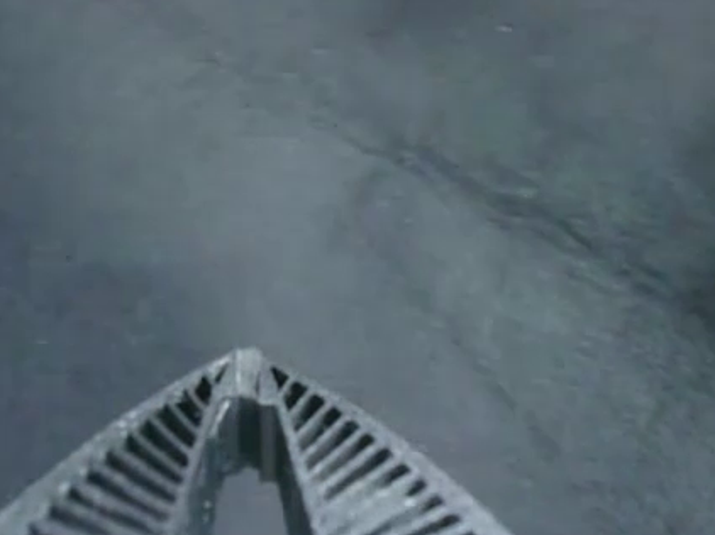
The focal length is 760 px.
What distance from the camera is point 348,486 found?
0.325 feet

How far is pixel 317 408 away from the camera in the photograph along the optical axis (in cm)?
11.5

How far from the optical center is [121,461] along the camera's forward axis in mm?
99

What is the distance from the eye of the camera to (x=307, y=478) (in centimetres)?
9.9

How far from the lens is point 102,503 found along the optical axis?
0.301 feet

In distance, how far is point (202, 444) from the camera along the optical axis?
0.347 feet

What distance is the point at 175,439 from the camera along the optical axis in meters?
0.10

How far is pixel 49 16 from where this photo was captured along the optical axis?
25.0 cm

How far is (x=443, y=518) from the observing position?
9.2 cm
